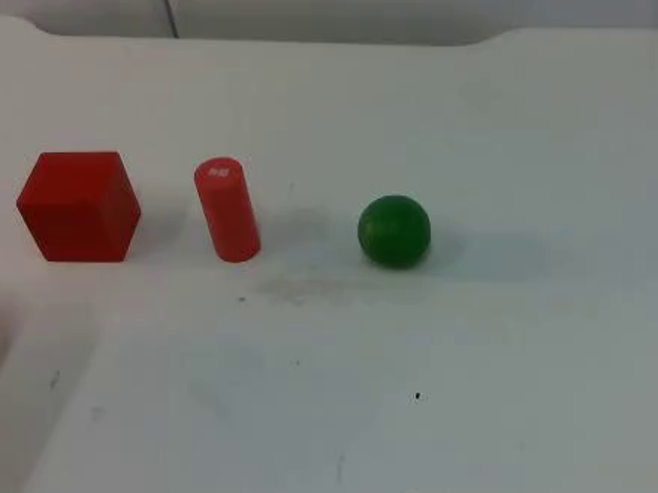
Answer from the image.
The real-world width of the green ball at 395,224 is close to 1.7 inches.
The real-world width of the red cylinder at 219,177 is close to 1.1 inches.
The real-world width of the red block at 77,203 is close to 2.8 inches.
